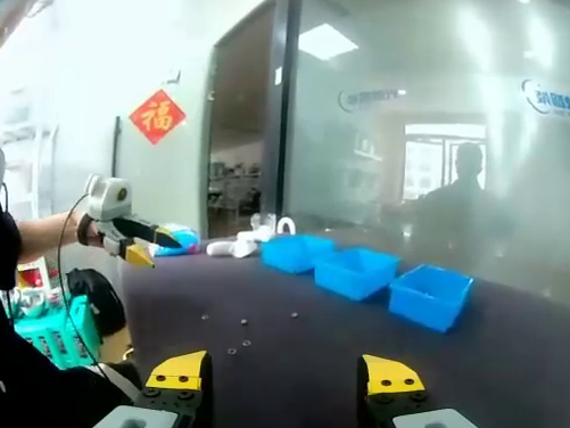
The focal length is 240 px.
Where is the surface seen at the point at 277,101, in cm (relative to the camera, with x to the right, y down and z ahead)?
(-3.8, -52.9, 104.7)

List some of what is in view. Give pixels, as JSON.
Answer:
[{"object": "desk", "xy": [504, 384]}]

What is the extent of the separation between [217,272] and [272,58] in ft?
3.573

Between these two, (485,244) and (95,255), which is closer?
(485,244)

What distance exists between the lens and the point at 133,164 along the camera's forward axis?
4.920 feet

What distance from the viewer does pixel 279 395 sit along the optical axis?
0.179 meters

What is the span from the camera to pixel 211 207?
1887 millimetres

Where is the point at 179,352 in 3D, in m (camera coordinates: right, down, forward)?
(-0.128, 0.160, 0.232)

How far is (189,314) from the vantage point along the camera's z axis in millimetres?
320

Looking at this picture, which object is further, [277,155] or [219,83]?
[219,83]

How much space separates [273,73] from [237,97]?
0.530 meters

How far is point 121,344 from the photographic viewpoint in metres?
1.085

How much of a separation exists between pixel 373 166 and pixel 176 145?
4.879ft

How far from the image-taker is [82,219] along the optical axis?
31.1 cm

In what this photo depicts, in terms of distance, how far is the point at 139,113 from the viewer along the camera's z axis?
4.779 feet

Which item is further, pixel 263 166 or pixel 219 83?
pixel 219 83

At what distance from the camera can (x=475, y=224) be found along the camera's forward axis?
19.30 inches

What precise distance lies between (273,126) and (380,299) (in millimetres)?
916
